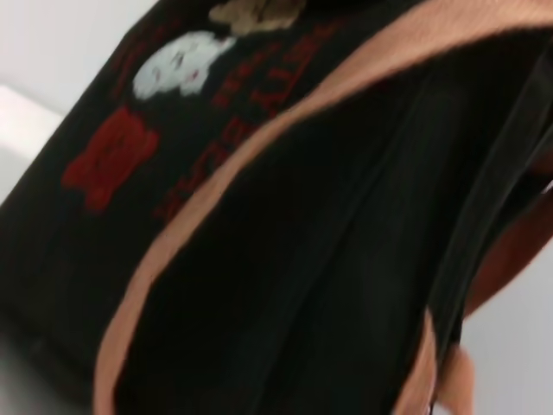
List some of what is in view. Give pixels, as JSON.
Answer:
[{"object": "bag", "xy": [285, 286]}, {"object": "strap", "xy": [260, 147]}]

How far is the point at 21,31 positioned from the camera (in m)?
0.752

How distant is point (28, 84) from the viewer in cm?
79.7

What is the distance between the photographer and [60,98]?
0.833 metres
